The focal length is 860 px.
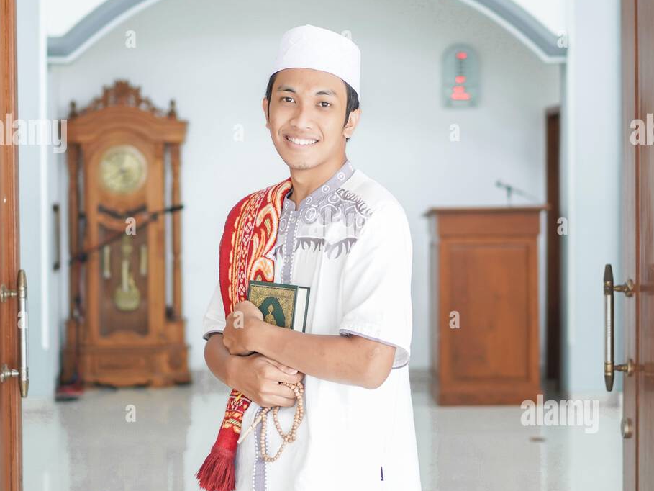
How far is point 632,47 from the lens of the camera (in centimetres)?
212

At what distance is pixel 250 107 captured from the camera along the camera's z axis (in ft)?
21.9

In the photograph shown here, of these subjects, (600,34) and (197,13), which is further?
(197,13)

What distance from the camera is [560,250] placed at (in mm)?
6266

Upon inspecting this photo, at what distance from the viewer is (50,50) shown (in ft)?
18.5

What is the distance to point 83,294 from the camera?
6.25m

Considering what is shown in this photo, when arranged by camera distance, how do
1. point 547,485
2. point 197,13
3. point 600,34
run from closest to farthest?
point 547,485, point 600,34, point 197,13

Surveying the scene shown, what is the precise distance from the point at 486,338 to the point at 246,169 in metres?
2.34

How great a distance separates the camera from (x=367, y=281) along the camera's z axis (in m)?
1.39

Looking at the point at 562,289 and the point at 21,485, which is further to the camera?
the point at 562,289

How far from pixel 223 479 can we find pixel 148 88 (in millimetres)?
5419

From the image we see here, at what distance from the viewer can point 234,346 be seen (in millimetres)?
1459

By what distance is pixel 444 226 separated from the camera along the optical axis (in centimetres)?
550

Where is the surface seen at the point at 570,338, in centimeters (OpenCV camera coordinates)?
(158, 60, 550)

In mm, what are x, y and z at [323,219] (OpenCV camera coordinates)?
(-6, -46, 1496)

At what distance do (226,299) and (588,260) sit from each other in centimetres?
431

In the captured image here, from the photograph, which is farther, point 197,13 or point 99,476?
point 197,13

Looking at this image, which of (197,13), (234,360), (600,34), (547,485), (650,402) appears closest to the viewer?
(234,360)

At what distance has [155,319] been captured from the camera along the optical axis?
20.4 ft

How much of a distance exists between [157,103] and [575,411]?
376cm

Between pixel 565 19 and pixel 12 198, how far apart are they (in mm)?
4262

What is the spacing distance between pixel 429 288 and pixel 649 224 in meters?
4.17

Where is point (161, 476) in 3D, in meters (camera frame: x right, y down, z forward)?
(-0.76, 1.07, 3.96)
